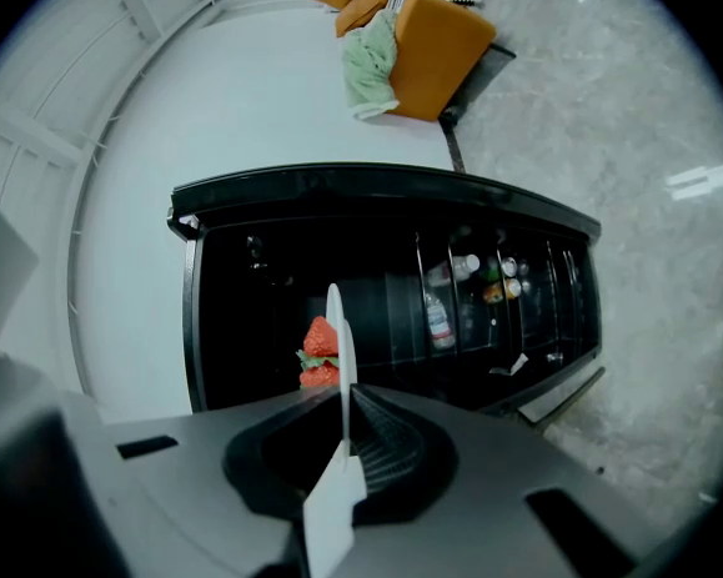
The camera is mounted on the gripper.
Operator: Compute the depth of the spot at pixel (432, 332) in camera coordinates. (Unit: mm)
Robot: 553 mm.
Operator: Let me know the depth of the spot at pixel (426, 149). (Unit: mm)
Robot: 899 mm.
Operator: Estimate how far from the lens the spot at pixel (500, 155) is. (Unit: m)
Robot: 0.708 m.
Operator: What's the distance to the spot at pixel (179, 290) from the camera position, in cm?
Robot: 65.7 cm.
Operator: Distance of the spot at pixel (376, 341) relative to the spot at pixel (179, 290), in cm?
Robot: 90.2 cm.
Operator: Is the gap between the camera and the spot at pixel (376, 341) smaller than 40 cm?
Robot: No.
